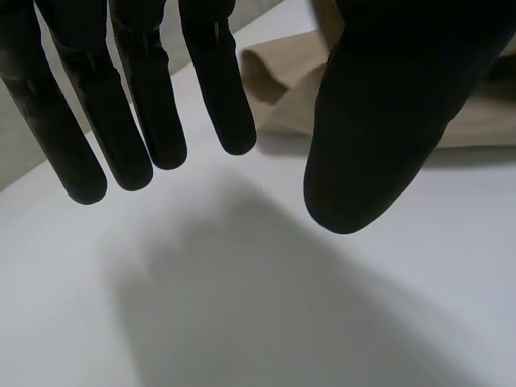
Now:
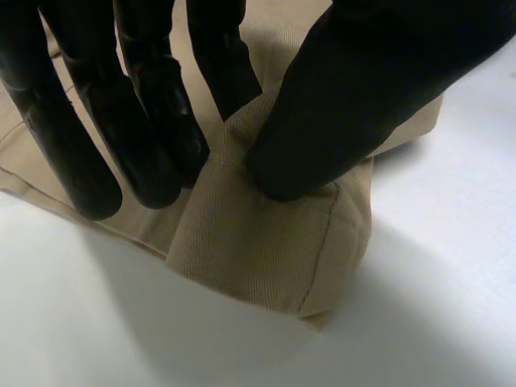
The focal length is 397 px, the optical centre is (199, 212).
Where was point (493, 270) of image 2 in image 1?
out of view
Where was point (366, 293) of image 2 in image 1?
out of view
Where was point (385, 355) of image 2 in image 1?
out of view
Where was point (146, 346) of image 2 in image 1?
out of view
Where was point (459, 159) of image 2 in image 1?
out of view
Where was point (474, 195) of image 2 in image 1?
out of view
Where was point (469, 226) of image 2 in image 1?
out of view
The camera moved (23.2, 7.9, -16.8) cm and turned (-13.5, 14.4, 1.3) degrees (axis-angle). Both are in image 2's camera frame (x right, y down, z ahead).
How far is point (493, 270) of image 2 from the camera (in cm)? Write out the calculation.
Match in image 1: out of view, so can't triangulate
Estimated depth ≈ 13.2 cm
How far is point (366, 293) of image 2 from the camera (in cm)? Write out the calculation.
Match in image 1: out of view, so can't triangulate
Estimated depth ≈ 13.5 cm
